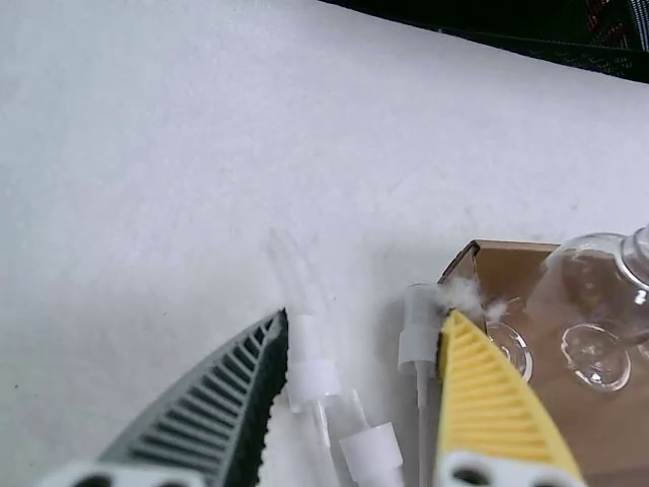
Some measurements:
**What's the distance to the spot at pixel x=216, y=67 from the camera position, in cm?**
30 centimetres

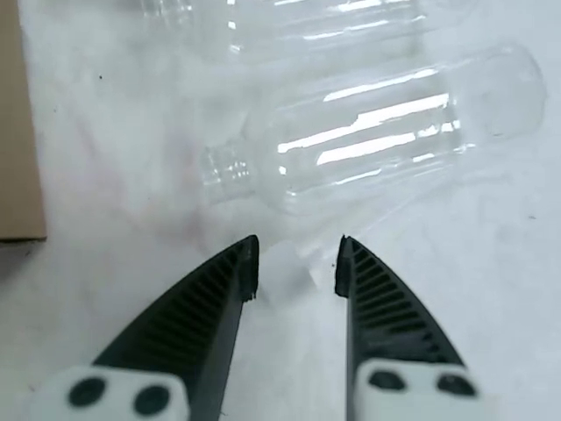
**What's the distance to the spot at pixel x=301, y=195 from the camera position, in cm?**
16 centimetres

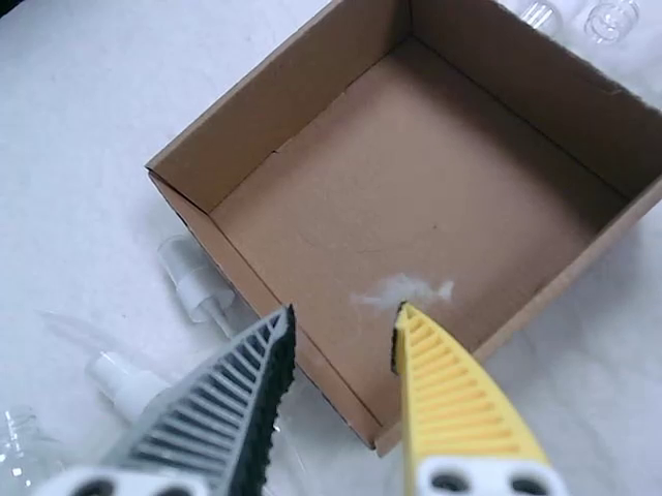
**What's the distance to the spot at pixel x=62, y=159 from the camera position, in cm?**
28 centimetres

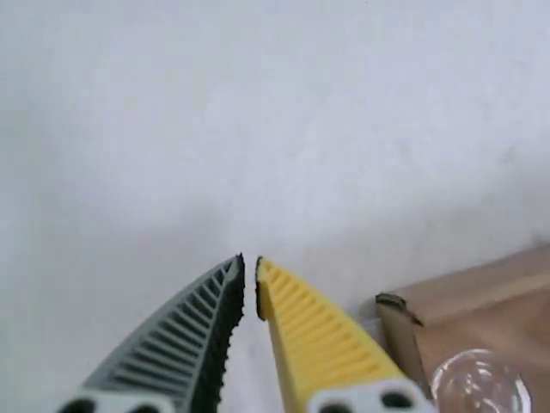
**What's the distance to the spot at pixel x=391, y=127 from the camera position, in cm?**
16 centimetres

